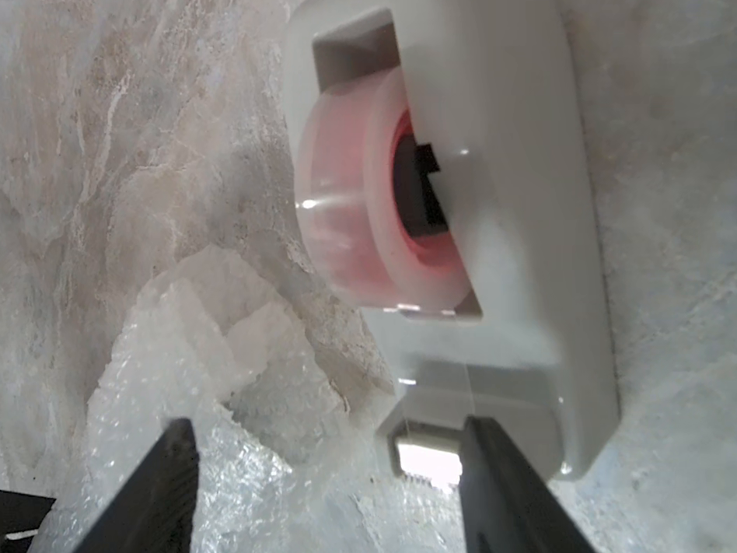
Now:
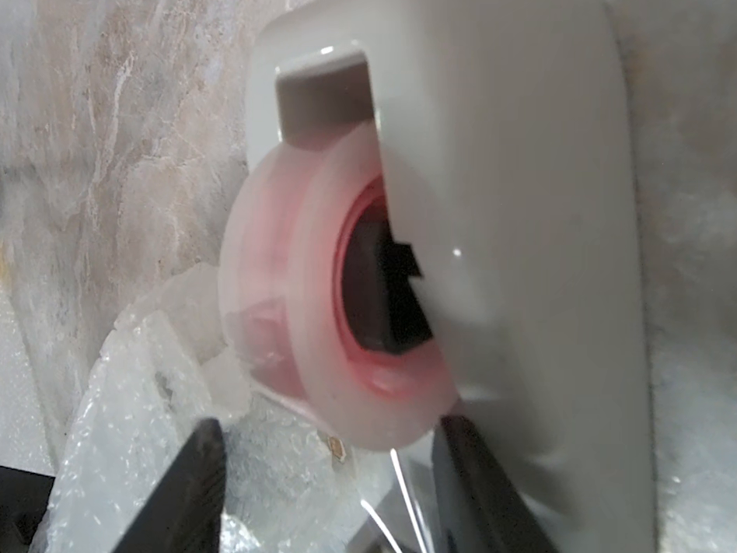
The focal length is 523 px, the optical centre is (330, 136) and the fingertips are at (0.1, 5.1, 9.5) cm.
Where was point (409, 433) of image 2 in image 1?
[452, 296]
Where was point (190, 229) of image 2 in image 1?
[188, 228]
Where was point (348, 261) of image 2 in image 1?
[391, 166]
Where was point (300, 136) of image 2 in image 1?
[337, 87]
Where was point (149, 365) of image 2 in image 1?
[178, 324]
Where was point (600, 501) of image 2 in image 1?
[579, 366]
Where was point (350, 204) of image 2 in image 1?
[393, 130]
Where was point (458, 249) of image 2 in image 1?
[471, 148]
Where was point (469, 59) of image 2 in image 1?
[467, 11]
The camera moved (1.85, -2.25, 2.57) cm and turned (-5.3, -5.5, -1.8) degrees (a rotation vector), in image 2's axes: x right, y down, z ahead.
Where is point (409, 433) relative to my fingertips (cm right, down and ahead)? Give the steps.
In image 1: (452, 296)
Lens distortion: small
With the camera's turn undone = (452, 296) rotated by (5.3, 5.5, 1.8) degrees = (498, 252)
Disparity in y = 252 - 433 = -181 px
Pixels from centre = 252 - 136 = 116 px
Depth = (focal length · move down - pixels from centre · move ahead) / disparity = (523 · (-2.25) - 116 · 2.57) / (-181) = (-1176.75 - 298.12) / (-181) = -1474.87 / (-181) = 8.1 cm
Right of the camera ≈ 1.2 cm
Down from the camera ≈ 4.3 cm
Offset = (right, down, depth) - fingertips = (1.2, 4.3, 8.1) - (0.1, 5.1, 9.5) = (1.1, -0.8, -1.4) cm
If I closed now, would that point be between the fingertips? maybe
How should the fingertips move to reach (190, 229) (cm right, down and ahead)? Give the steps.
In image 1: (188, 228)
Lens distortion: small
With the camera's turn undone = (188, 228) rotated by (5.3, 5.5, 1.8) degrees = (240, 174)
Disparity in y = 174 - 229 = -55 px
Pixels from centre = 174 - 136 = 38 px
Depth = (focal length · move down - pixels from centre · move ahead) / disparity = (523 · (-2.25) - 38 · 2.57) / (-55) = (-1176.75 - 97.66) / (-55) = -1274.41 / (-55) = 23.2 cm
Right of the camera ≈ -6.2 cm
Down from the camera ≈ 3.8 cm
Offset = (right, down, depth) - fingertips = (-6.2, 3.8, 23.2) - (0.1, 5.1, 9.5) = (-6.3, -1.3, 13.7) cm
If I closed now, would that point be between the fingertips? no
